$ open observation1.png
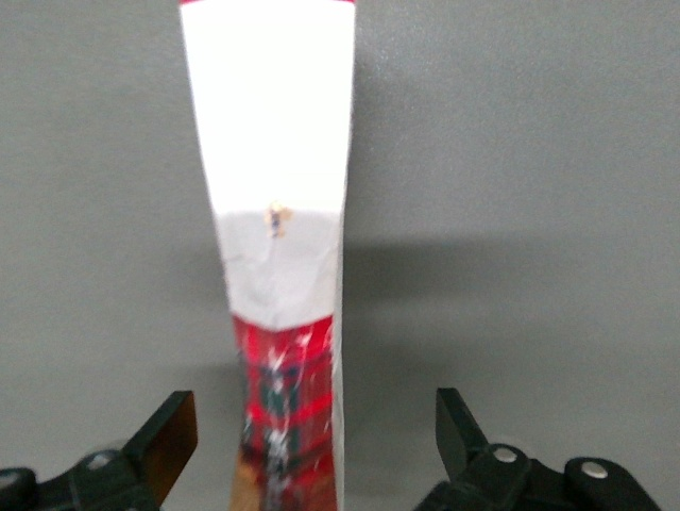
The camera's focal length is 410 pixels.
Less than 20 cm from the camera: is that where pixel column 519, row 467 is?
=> Yep
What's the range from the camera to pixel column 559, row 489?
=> Roughly 9.7 cm from the viewpoint.
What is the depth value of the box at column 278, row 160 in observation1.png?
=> The depth is 10.2 cm.
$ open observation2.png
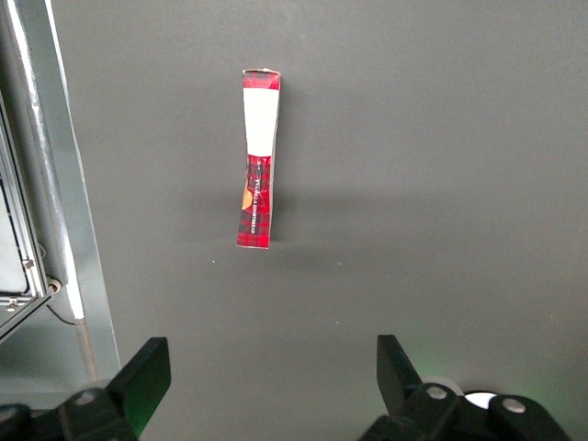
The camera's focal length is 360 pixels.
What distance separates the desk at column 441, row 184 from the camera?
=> About 53.9 cm.
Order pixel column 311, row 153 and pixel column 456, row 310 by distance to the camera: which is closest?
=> That would be pixel column 311, row 153.
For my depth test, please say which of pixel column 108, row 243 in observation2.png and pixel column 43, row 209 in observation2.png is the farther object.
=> Pixel column 43, row 209 in observation2.png.
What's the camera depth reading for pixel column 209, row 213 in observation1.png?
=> The depth is 20.6 cm.
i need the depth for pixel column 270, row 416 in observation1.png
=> I'd say 11.4 cm.
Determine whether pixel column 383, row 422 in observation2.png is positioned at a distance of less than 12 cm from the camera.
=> Yep
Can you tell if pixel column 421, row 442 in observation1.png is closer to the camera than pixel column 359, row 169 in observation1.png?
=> Nope
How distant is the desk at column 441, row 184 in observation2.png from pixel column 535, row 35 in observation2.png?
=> Approximately 22.2 cm.
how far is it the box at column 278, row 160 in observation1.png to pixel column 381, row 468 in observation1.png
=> Roughly 20.5 cm in a straight line.
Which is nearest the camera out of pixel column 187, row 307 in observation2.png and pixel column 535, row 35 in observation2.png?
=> pixel column 535, row 35 in observation2.png
